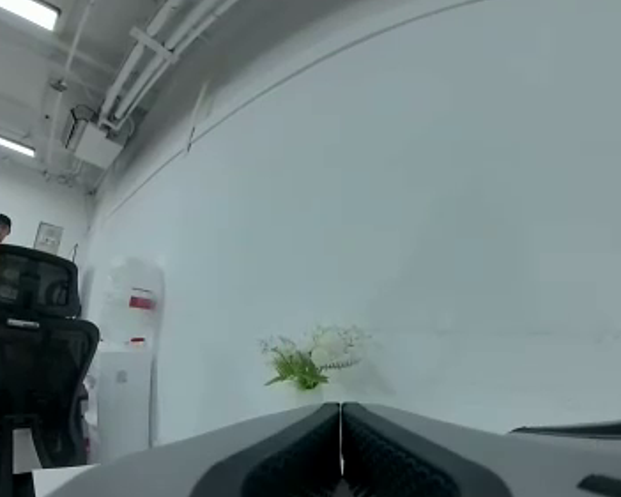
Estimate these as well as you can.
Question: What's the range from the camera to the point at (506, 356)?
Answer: Approx. 15 inches.

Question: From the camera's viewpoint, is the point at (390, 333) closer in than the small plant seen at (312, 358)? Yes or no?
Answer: No.

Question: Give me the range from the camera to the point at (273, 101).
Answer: Approx. 45 inches.

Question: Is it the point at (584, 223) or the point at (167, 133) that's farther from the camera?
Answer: The point at (167, 133).

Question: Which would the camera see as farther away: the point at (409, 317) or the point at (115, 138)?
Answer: The point at (115, 138).

